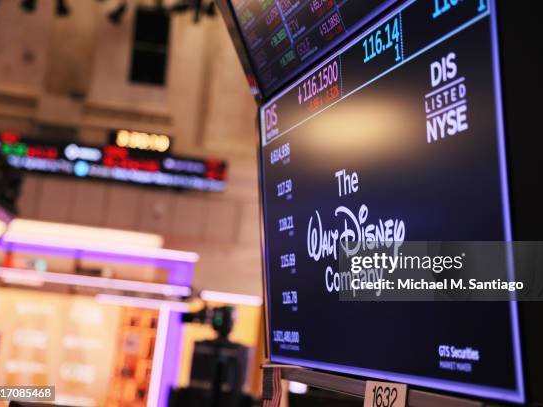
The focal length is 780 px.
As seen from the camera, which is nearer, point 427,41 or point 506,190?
point 506,190

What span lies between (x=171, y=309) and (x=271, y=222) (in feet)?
21.1

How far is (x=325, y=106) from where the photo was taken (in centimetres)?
178

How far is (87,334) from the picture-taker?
28.5ft

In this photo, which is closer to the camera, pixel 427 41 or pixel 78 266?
pixel 427 41

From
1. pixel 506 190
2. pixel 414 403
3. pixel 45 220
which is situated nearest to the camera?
pixel 506 190

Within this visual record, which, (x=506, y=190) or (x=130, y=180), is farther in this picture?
(x=130, y=180)

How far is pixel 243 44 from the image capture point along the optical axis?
225 cm

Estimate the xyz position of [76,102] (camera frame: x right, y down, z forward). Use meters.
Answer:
(-2.15, -1.12, 8.59)

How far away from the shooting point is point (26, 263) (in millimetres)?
8475

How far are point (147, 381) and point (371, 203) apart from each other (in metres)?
7.67

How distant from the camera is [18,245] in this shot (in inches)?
333

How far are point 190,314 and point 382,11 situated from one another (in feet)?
18.5

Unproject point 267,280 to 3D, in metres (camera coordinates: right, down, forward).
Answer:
(-0.01, 0.22, 2.17)

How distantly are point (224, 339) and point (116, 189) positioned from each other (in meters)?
2.40

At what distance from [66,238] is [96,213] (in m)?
0.65

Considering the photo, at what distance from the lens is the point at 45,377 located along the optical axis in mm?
8590

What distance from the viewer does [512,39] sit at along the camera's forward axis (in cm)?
120

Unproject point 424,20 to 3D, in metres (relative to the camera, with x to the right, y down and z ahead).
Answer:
(0.27, -0.33, 1.38)

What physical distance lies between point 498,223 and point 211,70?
7966mm

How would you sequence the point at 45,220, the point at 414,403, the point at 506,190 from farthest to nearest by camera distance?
the point at 45,220, the point at 414,403, the point at 506,190

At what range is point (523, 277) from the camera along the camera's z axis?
1125mm

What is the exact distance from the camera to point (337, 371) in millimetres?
1687
